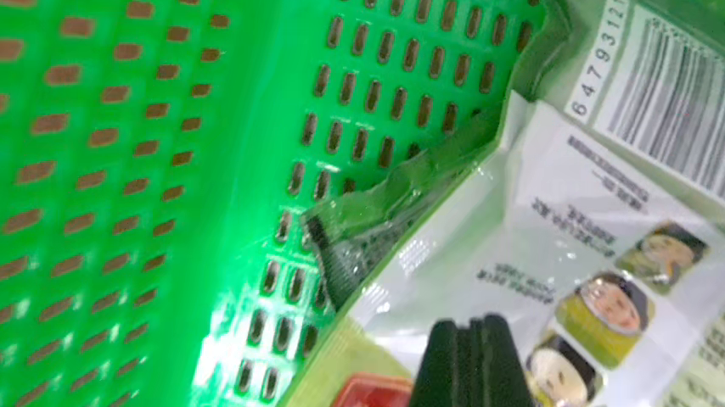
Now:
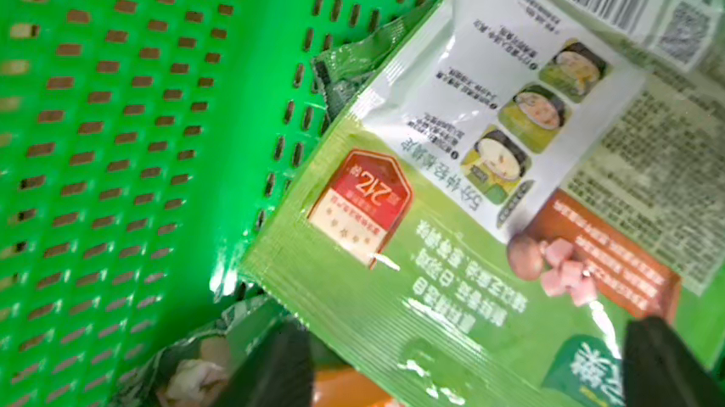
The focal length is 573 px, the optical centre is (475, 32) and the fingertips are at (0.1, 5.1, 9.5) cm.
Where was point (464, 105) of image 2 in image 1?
[511, 305]
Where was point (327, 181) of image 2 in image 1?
out of view
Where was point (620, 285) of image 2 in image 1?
out of view
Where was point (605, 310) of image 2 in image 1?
out of view
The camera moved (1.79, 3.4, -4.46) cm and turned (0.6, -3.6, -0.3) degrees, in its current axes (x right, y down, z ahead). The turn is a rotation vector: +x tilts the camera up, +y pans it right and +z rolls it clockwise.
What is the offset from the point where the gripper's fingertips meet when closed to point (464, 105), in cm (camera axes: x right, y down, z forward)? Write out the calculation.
Match in image 1: (511, 305)
Lens distortion: small
Without the rotation = (511, 305) rotated by (-0.6, 3.6, 0.3) degrees = (546, 314)
Disparity in y = 314 − 105 = 209 px
Pixels from centre = 314 − 32 = 282 px
Depth = (focal length × move down − pixels from centre × move ahead) / disparity = (573 × 3.4 − 282 × (-4.46)) / 209 = (1948.2 − (-1257.72)) / 209 = 3205.92 / 209 = 15.3 cm
Right of the camera ≈ -0.3 cm
Down from the camera ≈ 1.8 cm
Offset = (right, down, depth) − fingertips = (-0.3, 1.8, 15.3) − (0.1, 5.1, 9.5) = (-0.4, -3.3, 5.8) cm
Between the fingers? no
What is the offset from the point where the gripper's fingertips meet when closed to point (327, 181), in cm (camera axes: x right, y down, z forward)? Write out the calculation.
Match in image 1: out of view, so can't triangulate
Depth by eye ≈ 15.9 cm
Right of the camera ≈ -4.1 cm
Down from the camera ≈ 3.9 cm
Offset = (right, down, depth) − fingertips = (-4.1, 3.9, 15.9) − (0.1, 5.1, 9.5) = (-4.2, -1.2, 6.4) cm
Between the fingers? no
